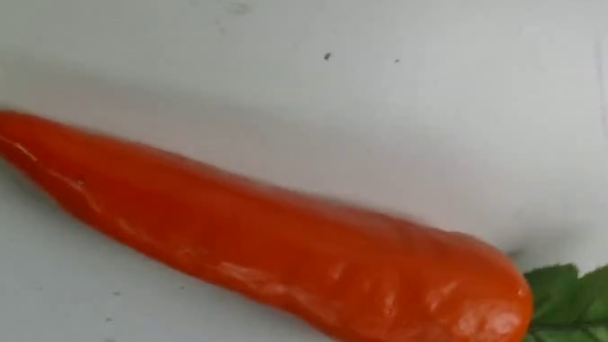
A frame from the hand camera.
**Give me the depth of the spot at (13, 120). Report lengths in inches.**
around 7.2in

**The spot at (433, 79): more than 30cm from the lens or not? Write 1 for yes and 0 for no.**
0

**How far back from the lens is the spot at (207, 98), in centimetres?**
around 20.8cm

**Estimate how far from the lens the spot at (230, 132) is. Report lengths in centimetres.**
around 21.2cm

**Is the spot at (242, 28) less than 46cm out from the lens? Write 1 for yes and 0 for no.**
1

